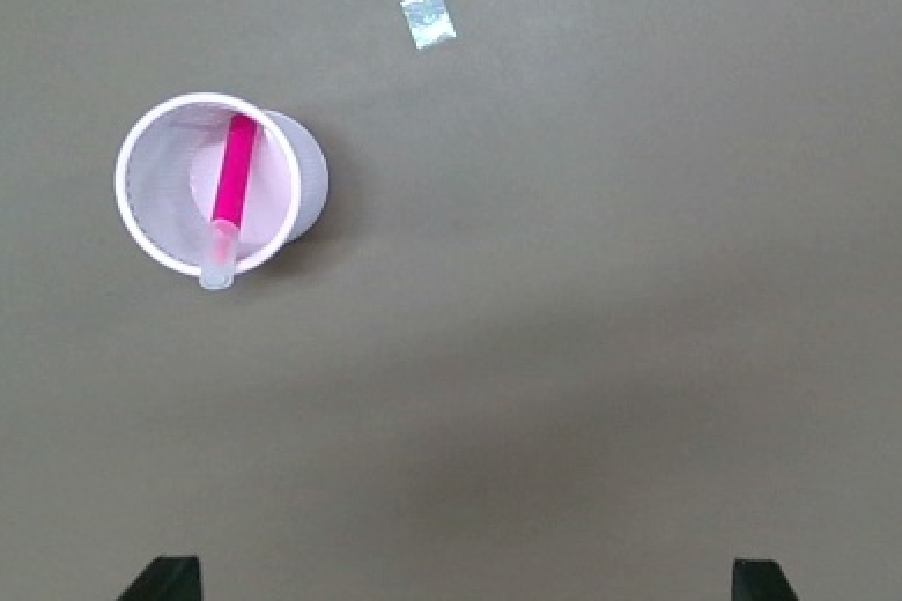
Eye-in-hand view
### Find the gripper displacement, left-right and up-down in the camera view, that aligns it with the pink marker. Report lengths in cm.
13.9 centimetres left, then 2.9 centimetres up

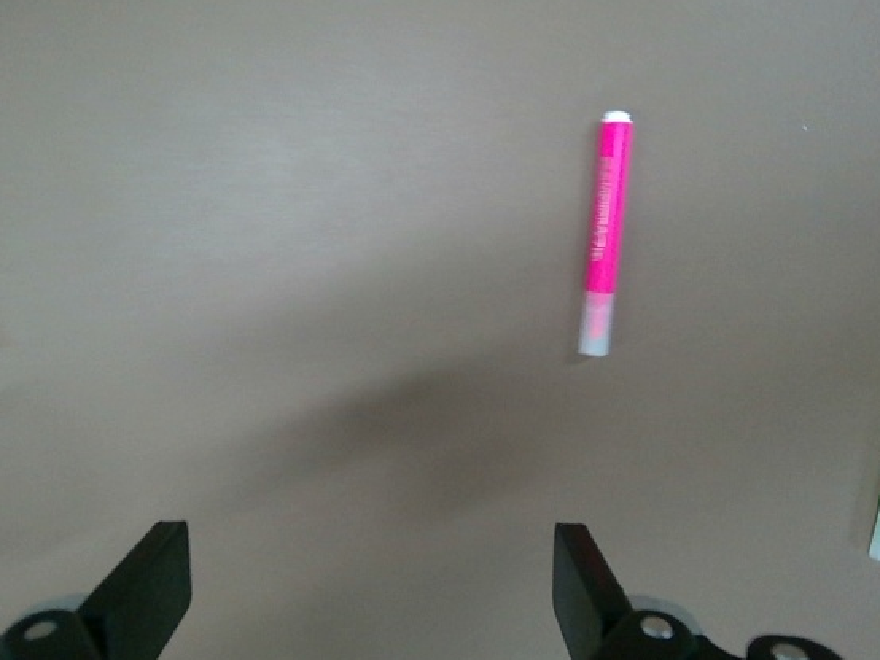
### Find the gripper displacement, left-right and up-down in the camera view, that aligns it with the pink marker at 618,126. Report lengths in cm.
11.9 centimetres right, then 14.2 centimetres up

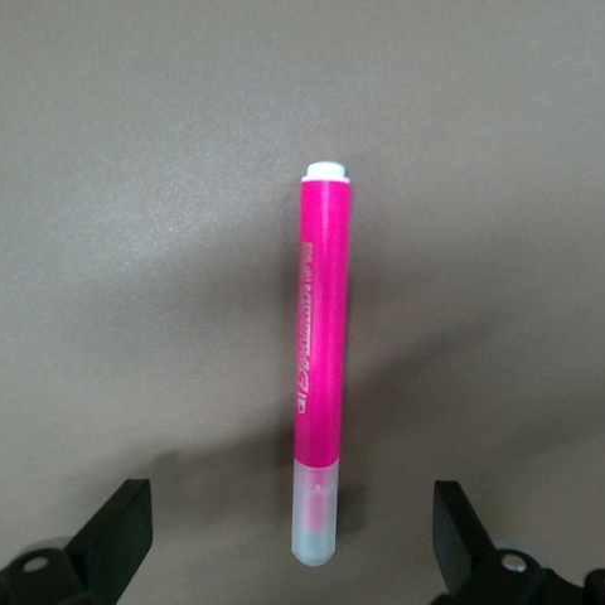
### Find the gripper displacement, left-right and up-down in the camera view, that aligns it with the pink marker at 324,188. Report lengths in cm.
1.0 centimetres right, then 9.9 centimetres up

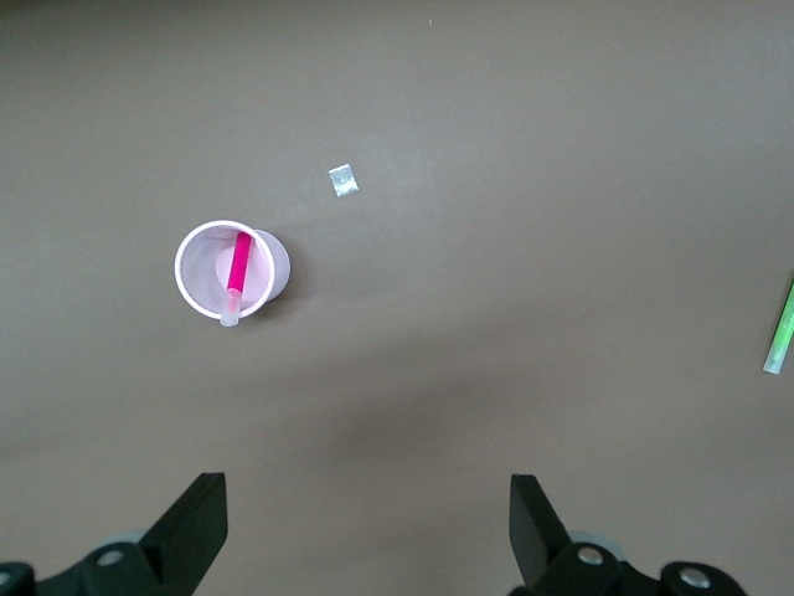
### Find the gripper displacement, left-right and up-down in the camera view, that aligns it with the small pale scrap at 343,179. Report lengths in cm.
5.3 centimetres left, then 16.4 centimetres up

